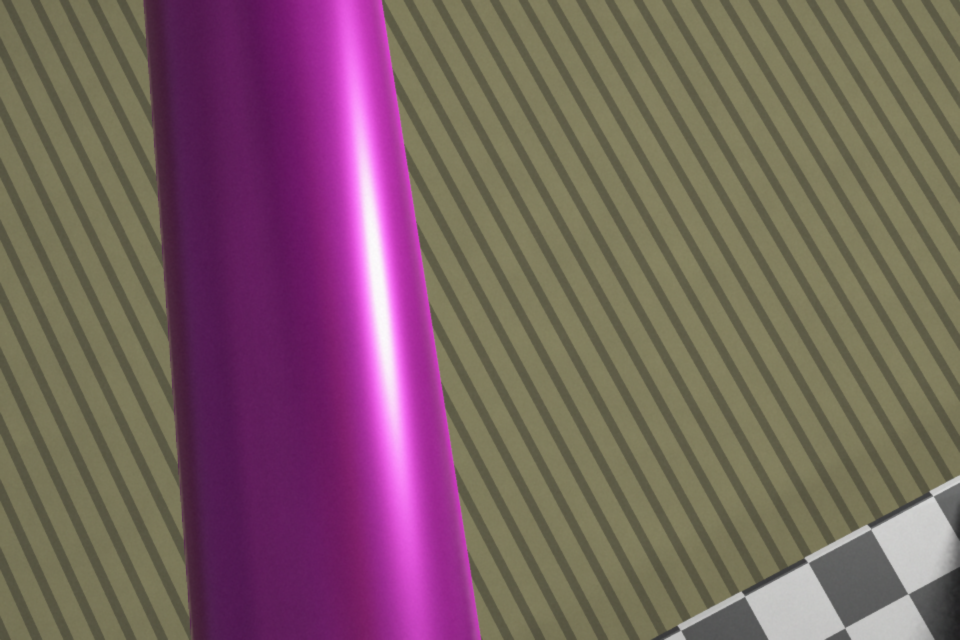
The spot at pixel (579, 318) vs the spot at pixel (376, 635), which is nearer the lens? Format: JSON Answer: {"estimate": "spot at pixel (376, 635)"}
Please report the distance between the lens and the spot at pixel (405, 99). [cm] Format: JSON Answer: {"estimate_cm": 172.6}
For the spot at pixel (310, 216) and the spot at pixel (812, 234), which is farther from the camera? Format: JSON Answer: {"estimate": "spot at pixel (812, 234)"}
What's the distance from my viewpoint to the spot at pixel (275, 59), in cm? Format: JSON Answer: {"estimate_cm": 34.7}
Measure how far the spot at pixel (310, 216) and the spot at pixel (405, 99) are from each other. [cm] Format: JSON Answer: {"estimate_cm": 140.9}
the depth at the spot at pixel (287, 328), in cm? Format: JSON Answer: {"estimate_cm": 31.9}
